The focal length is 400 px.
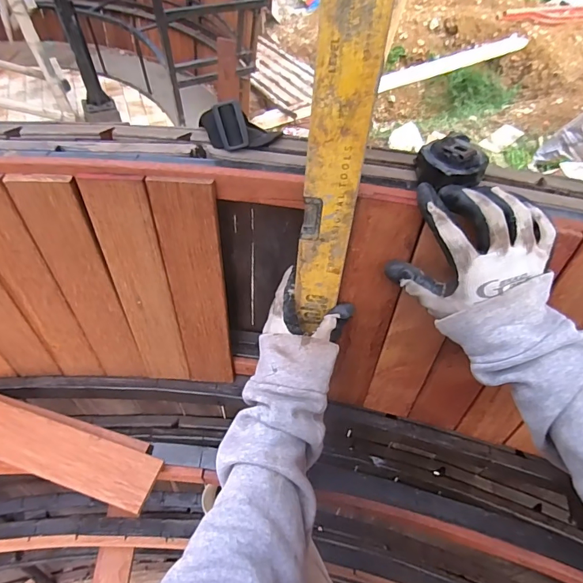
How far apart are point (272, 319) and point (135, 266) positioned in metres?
0.17

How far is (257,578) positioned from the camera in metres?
0.33

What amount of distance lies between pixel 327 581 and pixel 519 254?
412mm

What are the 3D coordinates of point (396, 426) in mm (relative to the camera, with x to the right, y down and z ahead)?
(153, 195, 586)

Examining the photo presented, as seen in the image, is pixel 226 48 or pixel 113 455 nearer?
pixel 226 48

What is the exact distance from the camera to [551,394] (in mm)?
330

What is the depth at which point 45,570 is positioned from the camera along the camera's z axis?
3.473 ft

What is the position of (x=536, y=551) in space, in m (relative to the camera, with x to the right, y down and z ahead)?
(0.293, 0.312, 0.484)

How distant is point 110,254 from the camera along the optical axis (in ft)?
1.49

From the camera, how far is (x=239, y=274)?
560mm

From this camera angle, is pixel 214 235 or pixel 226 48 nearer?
pixel 226 48

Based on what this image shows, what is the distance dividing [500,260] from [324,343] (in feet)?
0.63

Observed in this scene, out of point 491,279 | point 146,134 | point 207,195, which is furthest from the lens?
point 146,134

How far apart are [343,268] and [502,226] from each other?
0.15 m

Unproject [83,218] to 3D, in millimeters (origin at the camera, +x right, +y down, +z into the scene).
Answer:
(-218, -76, 423)

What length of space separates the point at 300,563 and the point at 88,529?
1.768 feet

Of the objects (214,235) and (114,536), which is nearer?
(214,235)

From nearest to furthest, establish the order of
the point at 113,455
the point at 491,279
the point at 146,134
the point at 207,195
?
1. the point at 491,279
2. the point at 207,195
3. the point at 146,134
4. the point at 113,455

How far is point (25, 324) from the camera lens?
0.54m

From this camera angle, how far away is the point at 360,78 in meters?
0.30

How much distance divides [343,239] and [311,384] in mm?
157

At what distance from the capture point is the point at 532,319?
352mm

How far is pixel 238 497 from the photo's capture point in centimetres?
37.2
